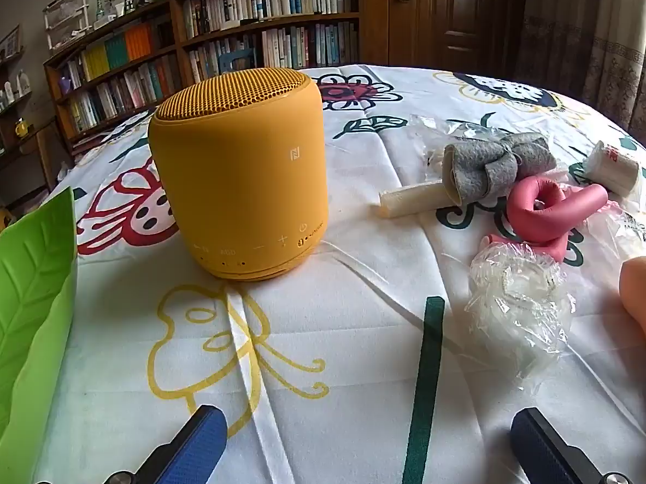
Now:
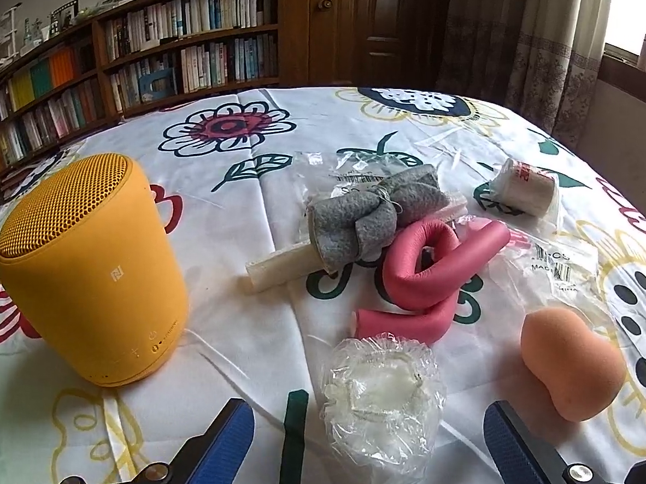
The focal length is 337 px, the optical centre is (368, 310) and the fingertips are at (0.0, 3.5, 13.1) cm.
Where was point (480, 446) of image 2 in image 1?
[590, 364]
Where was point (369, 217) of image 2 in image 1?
[496, 163]
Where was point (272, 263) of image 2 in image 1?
[406, 193]
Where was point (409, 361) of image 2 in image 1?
[540, 273]
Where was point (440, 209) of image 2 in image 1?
[548, 170]
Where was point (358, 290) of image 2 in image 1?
[481, 226]
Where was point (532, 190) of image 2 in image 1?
[620, 170]
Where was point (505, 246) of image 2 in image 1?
[603, 207]
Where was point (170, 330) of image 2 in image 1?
[315, 230]
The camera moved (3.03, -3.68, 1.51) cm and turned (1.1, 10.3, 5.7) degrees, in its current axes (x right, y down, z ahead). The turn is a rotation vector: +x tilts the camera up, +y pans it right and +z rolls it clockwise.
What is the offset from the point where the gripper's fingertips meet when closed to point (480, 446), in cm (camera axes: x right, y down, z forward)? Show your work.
Same point in image 1: (590, 364)
Lens distortion: too large to triangulate
Depth ≈ 12.2 cm
Right of the camera ≈ 4.5 cm
Down from the camera ≈ 5.4 cm
From the fingertips = (right, down, depth) - fingertips = (4.5, 5.4, 12.2) - (0.0, 3.5, 13.1) = (4.5, 1.9, -0.9) cm
Between the fingers? maybe
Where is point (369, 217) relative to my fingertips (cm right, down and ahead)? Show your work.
Same point in image 1: (496, 163)
Lens distortion: too large to triangulate
Depth ≈ 15.4 cm
Right of the camera ≈ 0.0 cm
Down from the camera ≈ -4.4 cm
From the fingertips = (right, down, depth) - fingertips = (0.0, -4.4, 15.4) - (0.0, 3.5, 13.1) = (0.0, -7.9, 2.3) cm
Between the fingers? no
